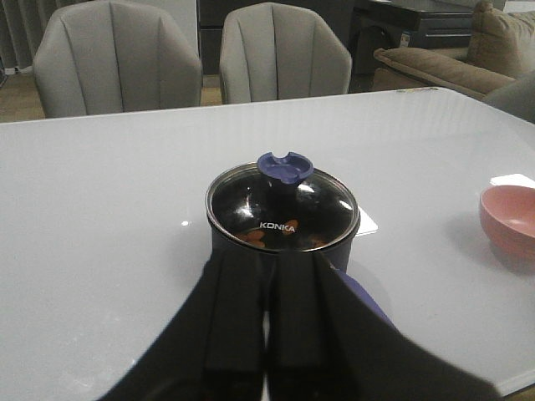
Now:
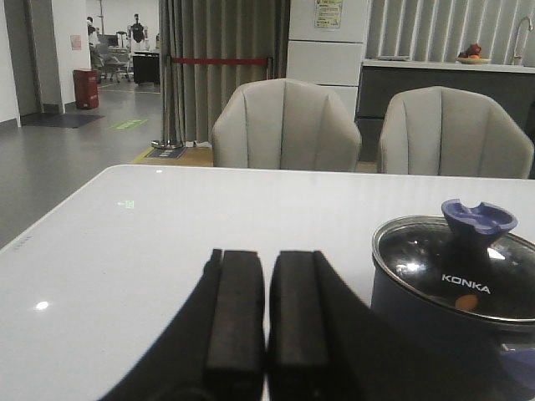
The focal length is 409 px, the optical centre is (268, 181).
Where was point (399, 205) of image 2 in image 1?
[238, 139]
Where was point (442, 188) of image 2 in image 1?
[274, 114]
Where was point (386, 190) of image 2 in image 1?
[227, 123]
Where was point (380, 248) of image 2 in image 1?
[213, 205]
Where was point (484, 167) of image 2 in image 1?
[314, 81]
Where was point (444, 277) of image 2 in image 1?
[261, 225]
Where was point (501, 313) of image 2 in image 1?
[302, 247]
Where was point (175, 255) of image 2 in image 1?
[14, 235]
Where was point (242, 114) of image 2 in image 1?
[64, 45]
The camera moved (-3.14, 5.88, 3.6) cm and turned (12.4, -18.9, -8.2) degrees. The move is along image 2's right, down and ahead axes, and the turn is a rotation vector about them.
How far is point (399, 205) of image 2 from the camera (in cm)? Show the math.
In image 1: (238, 139)
Lens distortion: small
Corrected for the turn = (238, 139) rotated by (-12.4, 18.9, 8.2) degrees = (376, 234)
Shift in y = 234 - 205 = 29 px
Pixels from centre = 234 - 181 = 53 px
Depth = (focal length * move down - pixels from centre * move ahead) / shift = (409 * 5.88 - 53 * 3.6) / 29 = (2404.92 - 190.8) / 29 = 2214.12 / 29 = 76.3 cm
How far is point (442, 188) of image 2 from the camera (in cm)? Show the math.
In image 1: (274, 114)
Lens distortion: small
Corrected for the turn = (274, 114) rotated by (-12.4, 18.9, 8.2) degrees = (418, 214)
Shift in y = 214 - 188 = 26 px
Pixels from centre = 214 - 181 = 33 px
Depth = (focal length * move down - pixels from centre * move ahead) / shift = (409 * 5.88 - 33 * 3.6) / 26 = (2404.92 - 118.8) / 26 = 2286.12 / 26 = 87.9 cm
